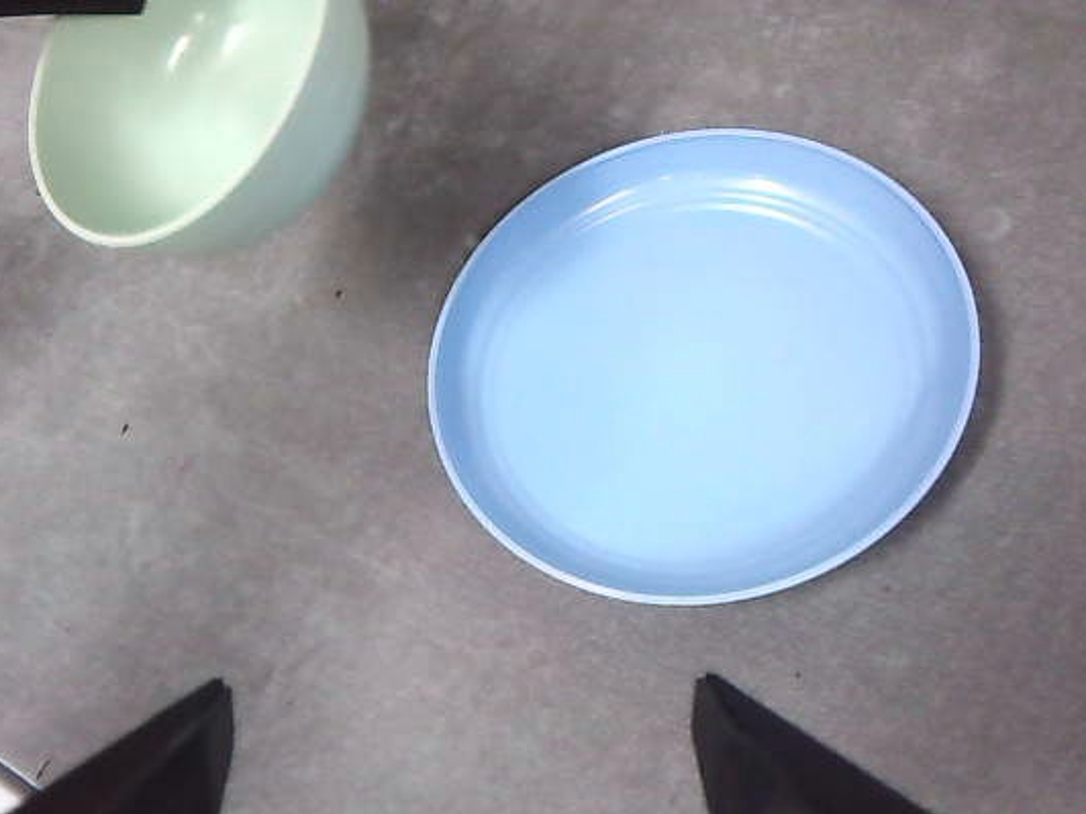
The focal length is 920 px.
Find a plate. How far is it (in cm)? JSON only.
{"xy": [705, 368], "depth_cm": 36.4}
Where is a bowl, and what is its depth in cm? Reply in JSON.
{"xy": [190, 123], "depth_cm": 36.0}
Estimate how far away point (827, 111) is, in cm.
39.8
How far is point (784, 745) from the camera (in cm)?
10.0
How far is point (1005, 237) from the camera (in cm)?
35.3
